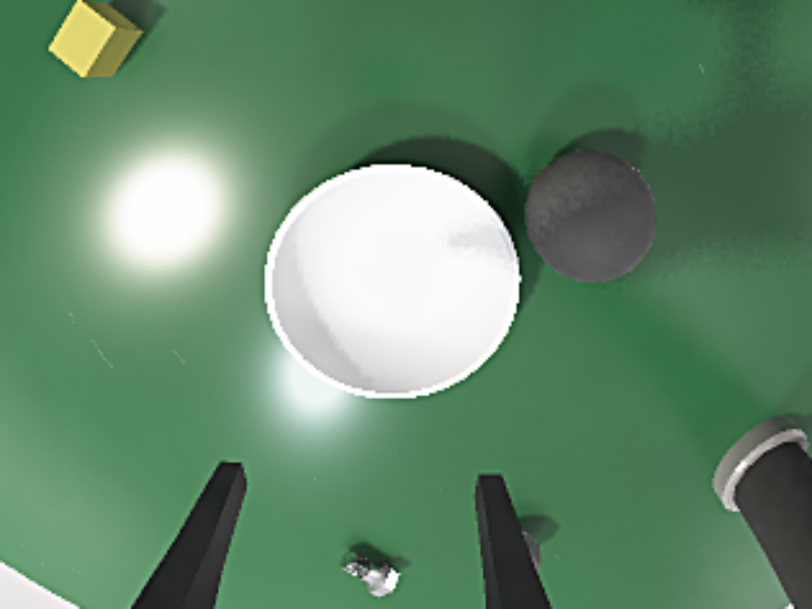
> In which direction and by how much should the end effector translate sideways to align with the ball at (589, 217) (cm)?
right: 8.0
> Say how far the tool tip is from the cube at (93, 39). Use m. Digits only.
0.199
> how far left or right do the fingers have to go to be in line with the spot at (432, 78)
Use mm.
right: 24
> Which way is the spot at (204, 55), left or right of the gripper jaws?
left
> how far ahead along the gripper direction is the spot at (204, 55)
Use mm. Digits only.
122
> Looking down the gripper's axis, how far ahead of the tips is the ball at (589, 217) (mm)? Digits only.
75
